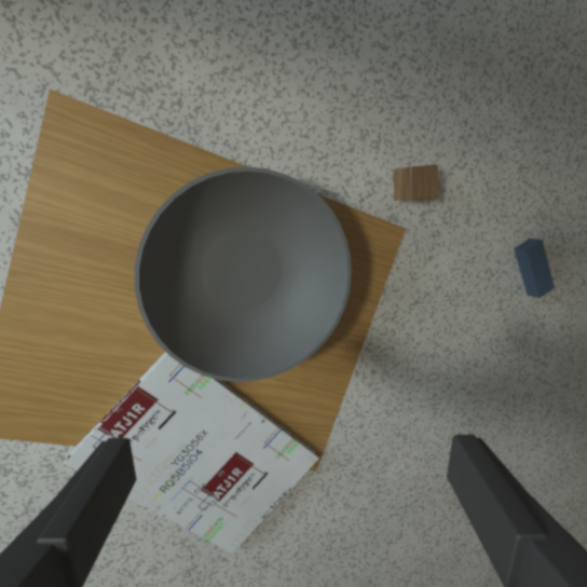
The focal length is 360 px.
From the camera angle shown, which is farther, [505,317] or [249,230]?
[505,317]

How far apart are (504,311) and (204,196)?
341mm

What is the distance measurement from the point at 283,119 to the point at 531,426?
465 millimetres

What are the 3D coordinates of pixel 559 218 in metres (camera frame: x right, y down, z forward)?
(0.288, -0.081, 0.394)

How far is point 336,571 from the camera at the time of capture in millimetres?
417

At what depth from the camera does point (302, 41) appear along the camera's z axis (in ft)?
0.912

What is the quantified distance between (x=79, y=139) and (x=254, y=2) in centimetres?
16.1

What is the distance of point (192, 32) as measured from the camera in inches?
10.07

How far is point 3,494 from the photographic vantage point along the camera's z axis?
29.1 cm

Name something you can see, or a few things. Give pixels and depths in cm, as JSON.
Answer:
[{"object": "book", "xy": [201, 452], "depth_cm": 32.1}, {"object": "block", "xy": [415, 182], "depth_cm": 30.4}, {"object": "bowl", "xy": [242, 274], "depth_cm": 30.2}]

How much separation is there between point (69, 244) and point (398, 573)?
51.4 centimetres

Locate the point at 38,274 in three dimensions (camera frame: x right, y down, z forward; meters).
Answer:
(-0.186, -0.014, 0.262)

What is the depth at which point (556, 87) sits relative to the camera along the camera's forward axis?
0.354 metres

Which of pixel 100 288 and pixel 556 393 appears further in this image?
pixel 556 393

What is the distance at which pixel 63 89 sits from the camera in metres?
0.241

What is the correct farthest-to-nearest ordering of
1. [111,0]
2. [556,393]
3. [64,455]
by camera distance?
[556,393]
[64,455]
[111,0]

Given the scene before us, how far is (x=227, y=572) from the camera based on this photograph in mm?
373

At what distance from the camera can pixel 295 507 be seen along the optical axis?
14.93 inches
